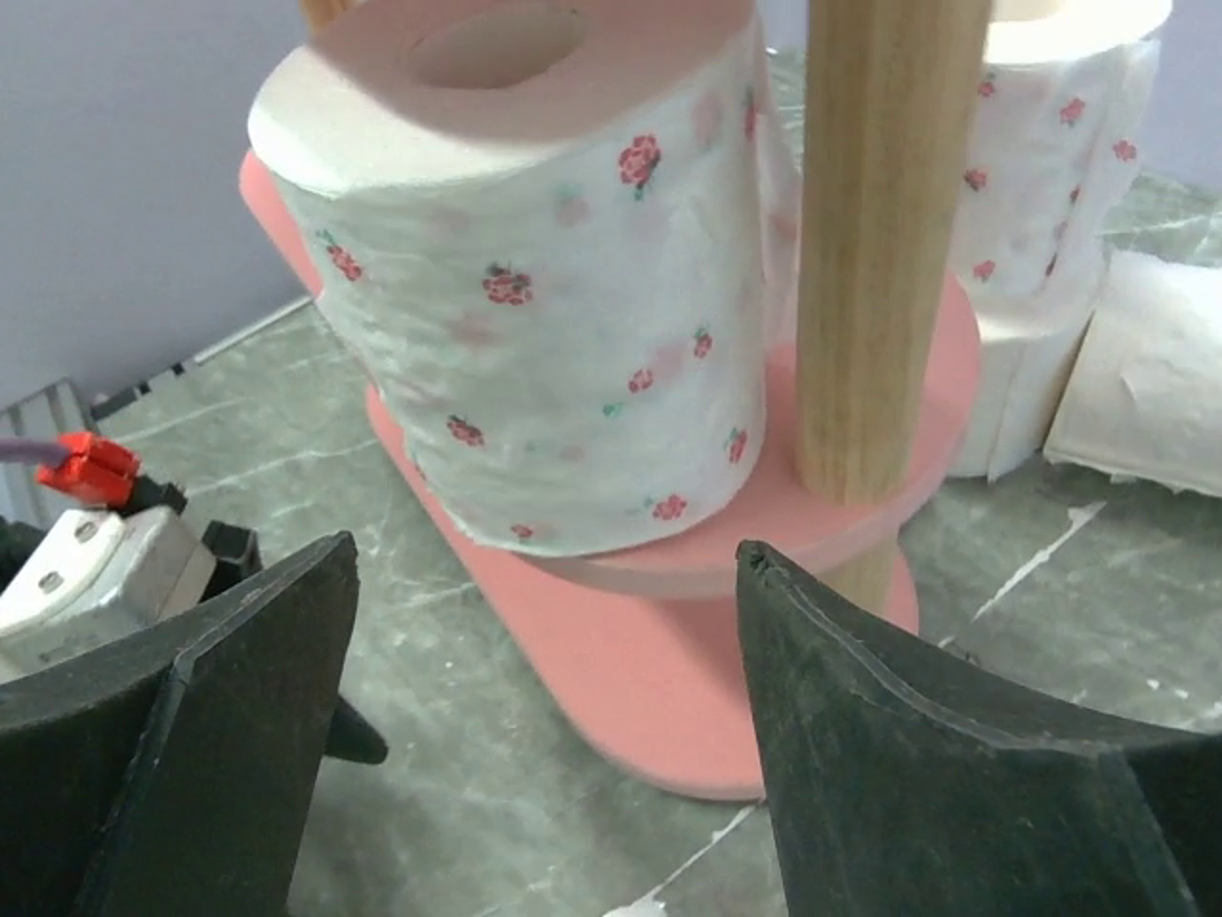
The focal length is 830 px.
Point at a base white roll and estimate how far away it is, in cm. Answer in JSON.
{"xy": [1217, 383], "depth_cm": 35.7}
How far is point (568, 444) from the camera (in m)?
0.188
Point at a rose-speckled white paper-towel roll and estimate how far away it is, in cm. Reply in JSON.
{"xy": [520, 148], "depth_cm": 14.1}
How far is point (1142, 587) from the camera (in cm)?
38.8
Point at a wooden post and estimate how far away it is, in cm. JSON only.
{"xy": [898, 48], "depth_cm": 12.9}
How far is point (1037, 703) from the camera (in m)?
0.078
